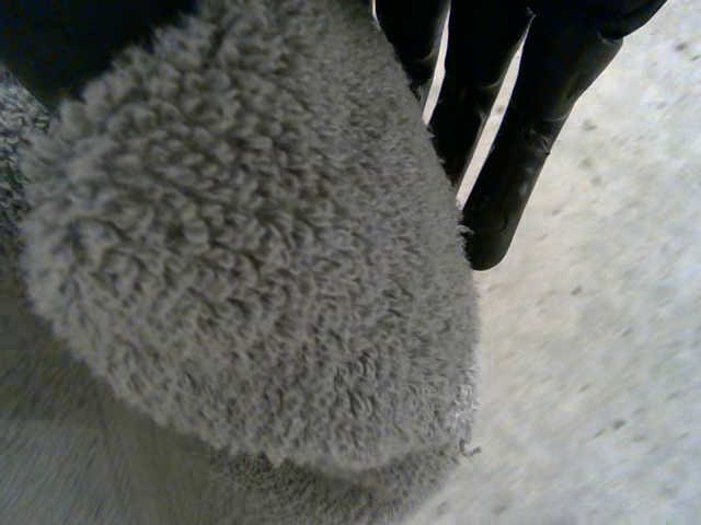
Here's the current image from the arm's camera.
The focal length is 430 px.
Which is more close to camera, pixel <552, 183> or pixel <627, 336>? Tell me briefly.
Pixel <627, 336> is nearer the lens.
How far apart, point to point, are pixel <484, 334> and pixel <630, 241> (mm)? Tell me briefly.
My estimate is 199 mm.
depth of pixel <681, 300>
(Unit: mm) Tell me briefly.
Somewhere near 446 mm.
